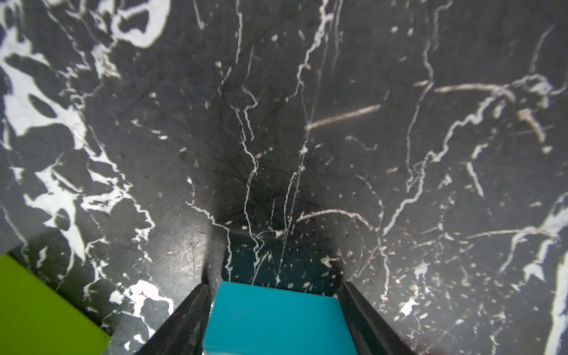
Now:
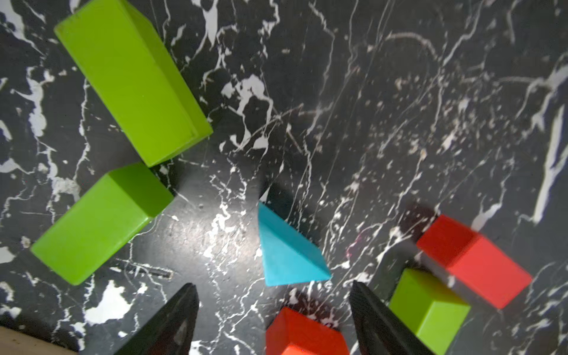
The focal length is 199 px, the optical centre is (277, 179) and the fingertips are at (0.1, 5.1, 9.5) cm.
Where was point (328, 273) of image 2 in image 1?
out of view
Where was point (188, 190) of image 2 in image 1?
out of view
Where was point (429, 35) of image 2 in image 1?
[355, 209]
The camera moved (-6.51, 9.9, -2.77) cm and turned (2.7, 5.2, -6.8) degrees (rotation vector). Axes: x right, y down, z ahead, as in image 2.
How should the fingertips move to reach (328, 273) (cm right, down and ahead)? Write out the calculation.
Match in image 1: out of view, so can't triangulate
Estimated depth ≈ 11.7 cm
Right of the camera ≈ 3.0 cm
Down from the camera ≈ 5.2 cm
Offset = (right, down, depth) - fingertips = (3.0, 5.2, 11.7) - (0.1, 5.1, 9.5) = (2.9, 0.1, 2.2) cm
Between the fingers? no
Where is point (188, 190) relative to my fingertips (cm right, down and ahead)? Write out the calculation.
Match in image 1: out of view, so can't triangulate
Estimated depth ≈ 13.1 cm
Right of the camera = (x - centre x) × depth / focal length = (188 - 277) × 13.1 / 199 = -5.9 cm
Down from the camera = (y - centre y) × depth / focal length = (190 - 179) × 13.1 / 199 = 0.7 cm
Offset = (right, down, depth) - fingertips = (-5.9, 0.7, 13.1) - (0.1, 5.1, 9.5) = (-6.0, -4.4, 3.6) cm
Between the fingers? no
